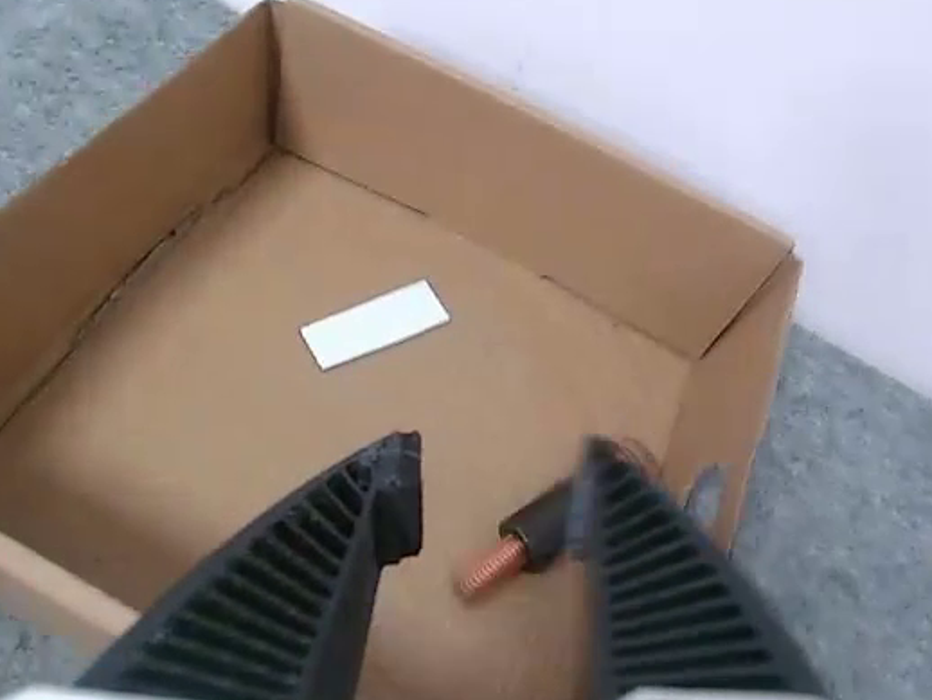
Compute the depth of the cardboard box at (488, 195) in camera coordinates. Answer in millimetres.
About 287 millimetres
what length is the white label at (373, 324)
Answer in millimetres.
About 50 millimetres
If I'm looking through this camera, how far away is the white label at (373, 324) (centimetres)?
About 27.6 centimetres
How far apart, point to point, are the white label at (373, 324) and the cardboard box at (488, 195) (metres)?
About 0.061 metres
